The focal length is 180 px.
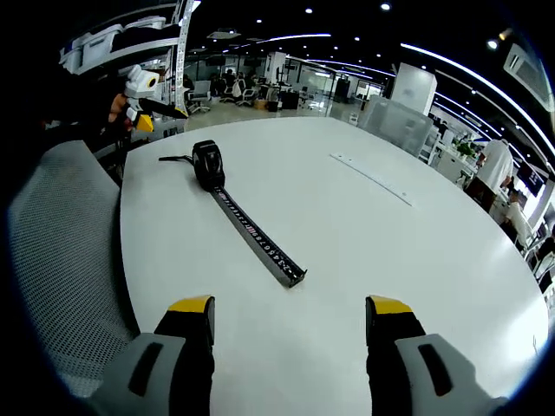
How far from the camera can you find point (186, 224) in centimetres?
26.6

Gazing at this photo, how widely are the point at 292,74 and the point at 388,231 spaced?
6.426 meters

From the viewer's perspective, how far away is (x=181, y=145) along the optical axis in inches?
19.71

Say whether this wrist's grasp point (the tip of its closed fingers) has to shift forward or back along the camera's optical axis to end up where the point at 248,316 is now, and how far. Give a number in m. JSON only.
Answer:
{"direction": "forward", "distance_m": 0.055}

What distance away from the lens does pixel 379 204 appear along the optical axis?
385 millimetres

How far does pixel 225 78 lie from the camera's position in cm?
434.2

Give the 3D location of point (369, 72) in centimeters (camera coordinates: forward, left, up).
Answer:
(426.5, -286.3, 469.1)

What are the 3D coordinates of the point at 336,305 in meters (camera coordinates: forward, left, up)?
(0.202, -0.065, -0.114)

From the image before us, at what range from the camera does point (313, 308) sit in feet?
0.648

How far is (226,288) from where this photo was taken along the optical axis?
202 millimetres

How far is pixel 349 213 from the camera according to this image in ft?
1.119

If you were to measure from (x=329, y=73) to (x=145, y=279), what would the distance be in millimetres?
7051

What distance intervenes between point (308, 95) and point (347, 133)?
16.882 feet

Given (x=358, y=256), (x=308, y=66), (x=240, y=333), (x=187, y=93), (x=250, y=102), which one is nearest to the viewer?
(x=240, y=333)

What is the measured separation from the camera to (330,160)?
0.520 meters

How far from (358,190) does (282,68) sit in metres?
6.397

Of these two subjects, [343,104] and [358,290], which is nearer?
[358,290]

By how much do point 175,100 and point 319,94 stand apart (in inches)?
217.51

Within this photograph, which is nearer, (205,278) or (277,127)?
(205,278)

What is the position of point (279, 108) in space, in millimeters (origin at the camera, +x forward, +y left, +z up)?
(4240, 103, 2723)

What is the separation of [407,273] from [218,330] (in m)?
0.290

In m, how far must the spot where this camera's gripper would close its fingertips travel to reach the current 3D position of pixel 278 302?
0.085

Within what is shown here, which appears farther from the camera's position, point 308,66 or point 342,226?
point 308,66

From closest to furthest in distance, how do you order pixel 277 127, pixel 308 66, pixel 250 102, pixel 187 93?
1. pixel 277 127
2. pixel 187 93
3. pixel 250 102
4. pixel 308 66

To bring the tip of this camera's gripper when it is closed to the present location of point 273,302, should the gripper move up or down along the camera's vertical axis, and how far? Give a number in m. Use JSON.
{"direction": "down", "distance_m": 0.043}

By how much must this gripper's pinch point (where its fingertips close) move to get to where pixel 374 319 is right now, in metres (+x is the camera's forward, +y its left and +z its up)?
(-0.051, -0.042, 0.007)

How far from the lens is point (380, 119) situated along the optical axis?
0.963 metres
